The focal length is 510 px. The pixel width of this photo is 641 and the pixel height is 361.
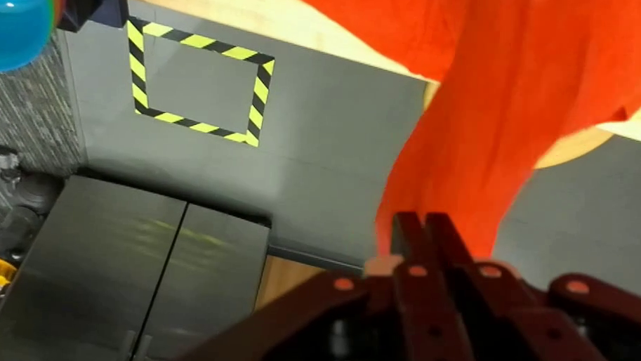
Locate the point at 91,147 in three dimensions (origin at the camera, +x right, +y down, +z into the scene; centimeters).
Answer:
(-96.9, -14.0, 220.9)

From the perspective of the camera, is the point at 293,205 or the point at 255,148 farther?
the point at 293,205

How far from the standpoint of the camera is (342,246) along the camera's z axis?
8.180 feet

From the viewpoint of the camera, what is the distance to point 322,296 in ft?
0.369

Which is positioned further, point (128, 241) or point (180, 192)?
point (180, 192)

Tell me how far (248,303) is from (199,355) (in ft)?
6.929

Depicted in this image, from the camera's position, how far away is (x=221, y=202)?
7.749 ft

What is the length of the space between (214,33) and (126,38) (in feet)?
1.020

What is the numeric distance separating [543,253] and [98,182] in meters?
1.878

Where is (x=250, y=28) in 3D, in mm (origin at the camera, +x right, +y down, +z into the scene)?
(-56, -122, 417)

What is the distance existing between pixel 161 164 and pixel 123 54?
579 mm

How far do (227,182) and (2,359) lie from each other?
40.60 inches

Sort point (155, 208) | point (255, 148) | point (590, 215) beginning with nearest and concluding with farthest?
point (590, 215), point (255, 148), point (155, 208)

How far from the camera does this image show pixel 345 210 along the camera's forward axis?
2273 millimetres

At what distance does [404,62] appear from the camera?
40.3 cm

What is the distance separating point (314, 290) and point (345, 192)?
2065mm

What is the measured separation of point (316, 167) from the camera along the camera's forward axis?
2082 mm

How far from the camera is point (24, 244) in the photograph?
2.123 metres

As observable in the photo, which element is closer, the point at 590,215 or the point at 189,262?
the point at 590,215

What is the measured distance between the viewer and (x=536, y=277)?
2.189 meters

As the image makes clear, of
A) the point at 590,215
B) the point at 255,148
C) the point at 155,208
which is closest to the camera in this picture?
the point at 590,215

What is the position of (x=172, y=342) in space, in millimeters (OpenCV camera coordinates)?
(-560, 613, 1945)

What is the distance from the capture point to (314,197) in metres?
2.233
